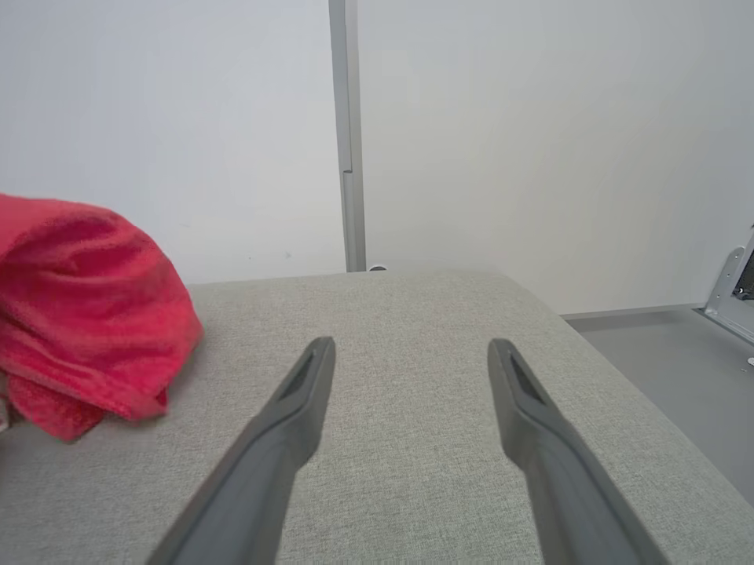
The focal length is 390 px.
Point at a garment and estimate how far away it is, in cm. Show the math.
Position in the image: (39, 277)
Opposite edges: (28, 419), (61, 201)
Span in the image = √((61 − 28)² + (419 − 201)²) = 220 px
True span ≈ 12.8 cm
Distance from the camera = focal length × true span / span in the image = 390 × 12.8 / 220 = 22.7 cm
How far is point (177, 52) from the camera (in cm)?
51.0
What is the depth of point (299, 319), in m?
0.38
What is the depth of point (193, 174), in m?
0.59
